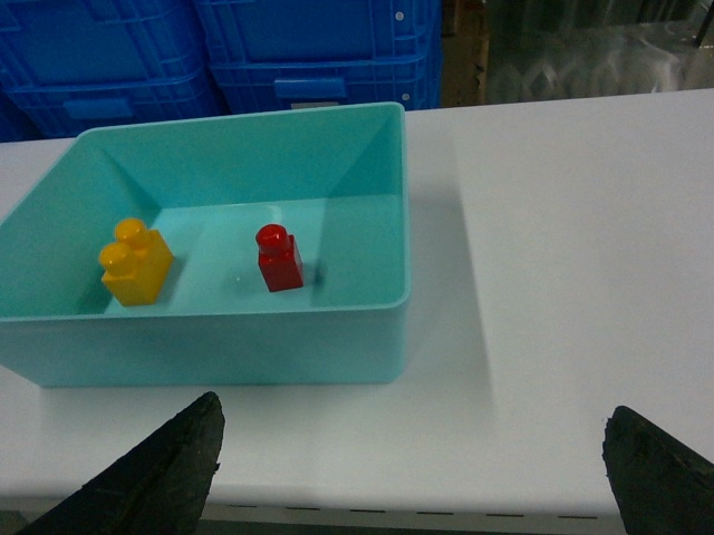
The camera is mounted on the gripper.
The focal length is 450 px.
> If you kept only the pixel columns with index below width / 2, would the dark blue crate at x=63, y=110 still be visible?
Yes
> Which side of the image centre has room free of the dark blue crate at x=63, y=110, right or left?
Right
